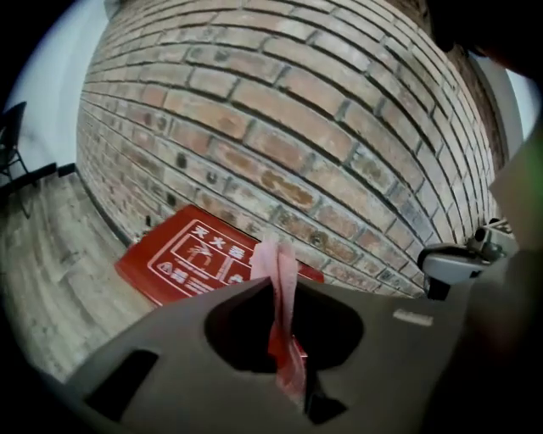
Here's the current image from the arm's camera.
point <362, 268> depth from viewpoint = 30.8 cm.
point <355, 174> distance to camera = 21.6 cm.
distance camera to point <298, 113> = 18.7 cm.
